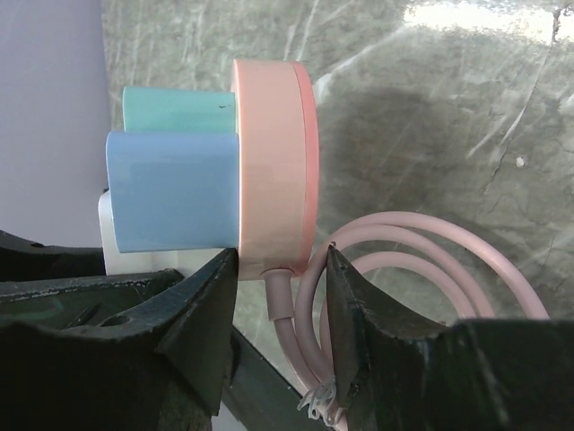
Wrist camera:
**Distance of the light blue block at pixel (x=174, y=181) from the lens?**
About 11.0cm

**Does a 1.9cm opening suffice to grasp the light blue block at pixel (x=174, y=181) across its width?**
No

